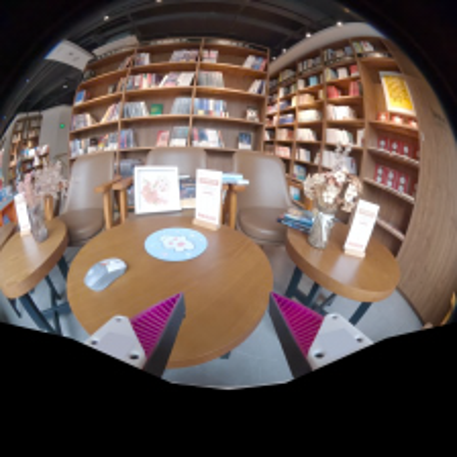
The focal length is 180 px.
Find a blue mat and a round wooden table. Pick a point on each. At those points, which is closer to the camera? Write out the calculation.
Blue mat: at (176, 243), depth ≈ 54.1 cm
Round wooden table: at (205, 296), depth ≈ 36.1 cm
Depths: 36.1 < 54.1
Closer: round wooden table
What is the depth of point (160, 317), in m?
0.11
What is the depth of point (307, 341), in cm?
7.6
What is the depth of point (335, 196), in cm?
46.0
